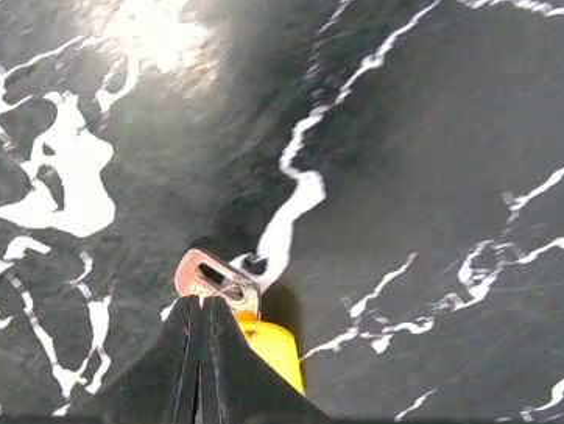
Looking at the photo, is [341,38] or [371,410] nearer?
[341,38]

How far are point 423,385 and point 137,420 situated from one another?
0.123m

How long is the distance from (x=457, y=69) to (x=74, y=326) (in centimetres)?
12.8

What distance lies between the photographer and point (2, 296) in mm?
176

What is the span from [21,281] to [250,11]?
103 millimetres

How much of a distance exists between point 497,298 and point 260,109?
0.077m

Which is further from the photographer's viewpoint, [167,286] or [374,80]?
[167,286]

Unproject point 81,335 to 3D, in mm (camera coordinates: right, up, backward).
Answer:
(-62, -38, -182)

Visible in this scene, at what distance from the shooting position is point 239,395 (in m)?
0.085

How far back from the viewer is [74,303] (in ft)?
0.572

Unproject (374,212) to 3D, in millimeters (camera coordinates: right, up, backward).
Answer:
(22, 0, -150)

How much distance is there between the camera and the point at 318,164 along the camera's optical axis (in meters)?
0.145

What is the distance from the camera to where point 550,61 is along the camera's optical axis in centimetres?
12.9

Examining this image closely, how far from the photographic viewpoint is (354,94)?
0.443 feet

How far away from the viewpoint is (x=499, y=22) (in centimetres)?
12.5

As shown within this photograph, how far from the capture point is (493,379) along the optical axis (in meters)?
0.176

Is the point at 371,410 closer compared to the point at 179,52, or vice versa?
the point at 179,52

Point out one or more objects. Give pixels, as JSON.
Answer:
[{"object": "yellow-orange key", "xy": [273, 351]}]
